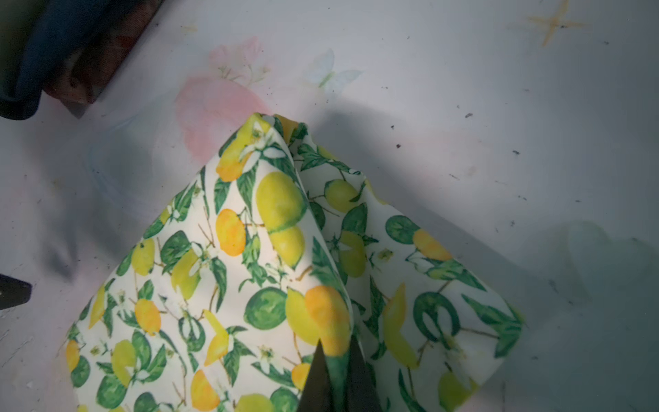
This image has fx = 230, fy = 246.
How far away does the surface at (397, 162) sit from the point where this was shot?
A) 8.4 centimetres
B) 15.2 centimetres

B)

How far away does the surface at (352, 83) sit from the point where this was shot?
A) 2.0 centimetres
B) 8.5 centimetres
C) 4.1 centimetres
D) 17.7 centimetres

D)

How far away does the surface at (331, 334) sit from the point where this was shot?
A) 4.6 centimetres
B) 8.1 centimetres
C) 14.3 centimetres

B)

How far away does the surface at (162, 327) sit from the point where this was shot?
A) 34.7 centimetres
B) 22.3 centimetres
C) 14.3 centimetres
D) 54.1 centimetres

C)

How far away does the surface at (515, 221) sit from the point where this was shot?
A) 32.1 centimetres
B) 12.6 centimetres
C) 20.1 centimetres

B)

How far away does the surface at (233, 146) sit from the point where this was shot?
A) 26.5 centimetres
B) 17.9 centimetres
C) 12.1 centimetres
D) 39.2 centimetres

C)

